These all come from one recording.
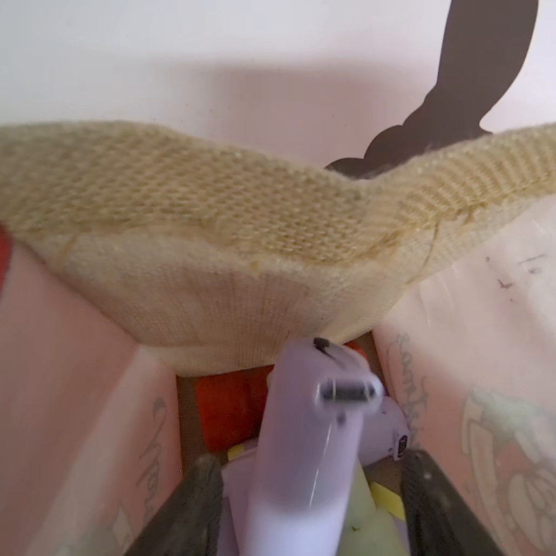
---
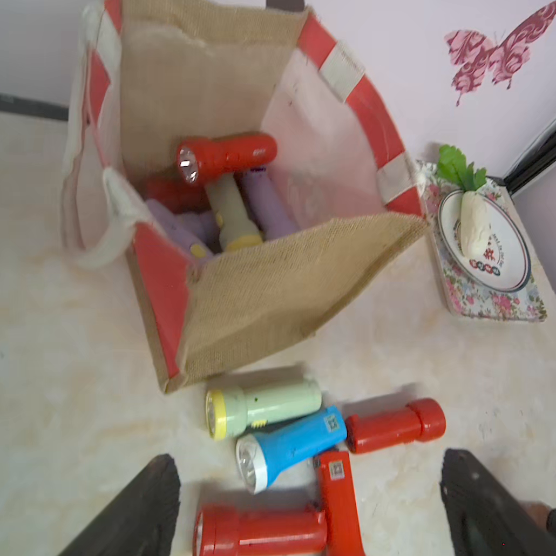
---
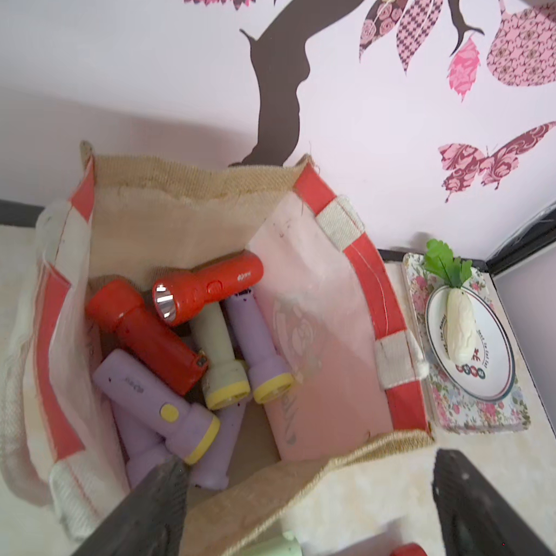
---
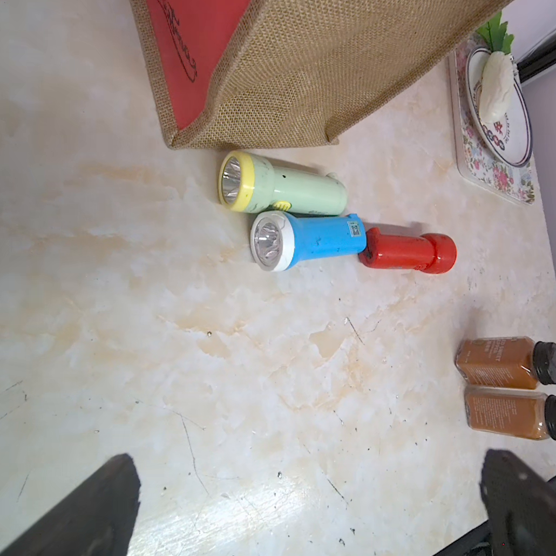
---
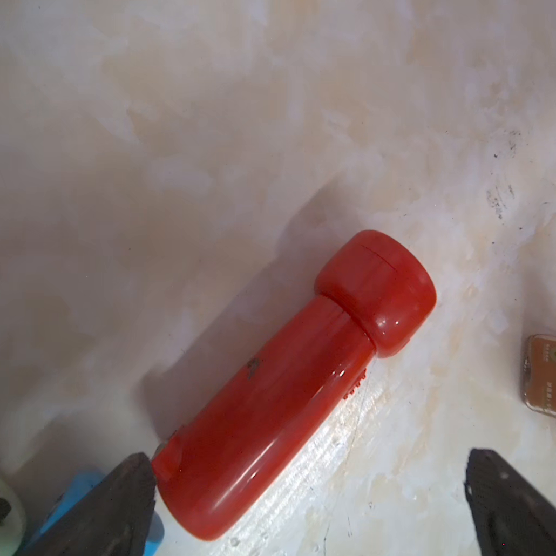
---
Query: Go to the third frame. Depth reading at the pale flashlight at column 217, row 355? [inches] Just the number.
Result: 14.6
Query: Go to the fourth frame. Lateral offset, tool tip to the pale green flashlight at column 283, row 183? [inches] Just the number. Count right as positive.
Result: -0.8
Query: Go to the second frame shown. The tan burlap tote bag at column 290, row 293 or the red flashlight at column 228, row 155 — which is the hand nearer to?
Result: tan burlap tote bag
